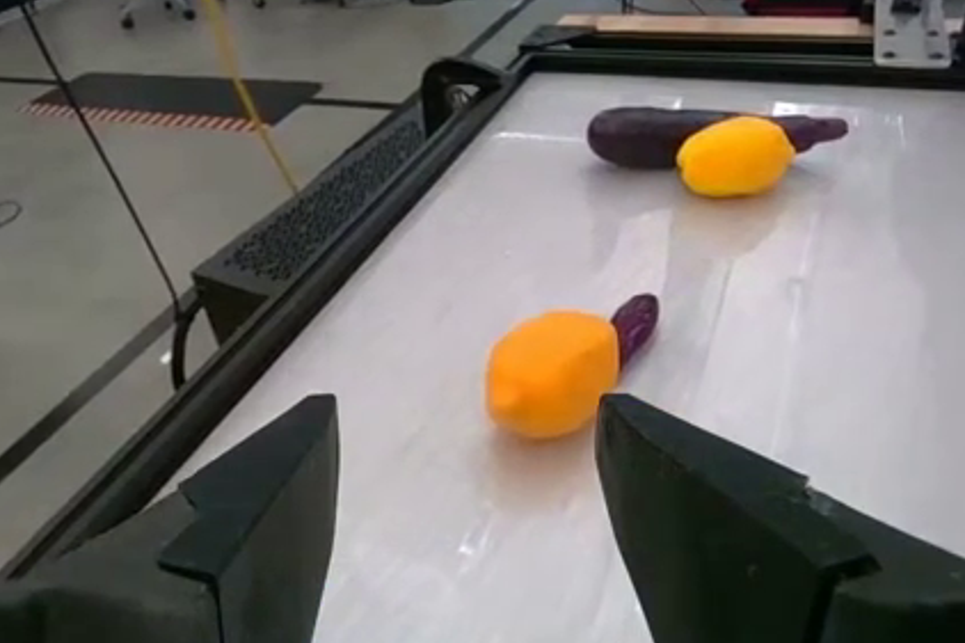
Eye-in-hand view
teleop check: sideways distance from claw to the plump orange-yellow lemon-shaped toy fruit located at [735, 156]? 19.7 cm right, approximately.
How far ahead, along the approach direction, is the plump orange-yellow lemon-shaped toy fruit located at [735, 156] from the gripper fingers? 37.4 cm forward.
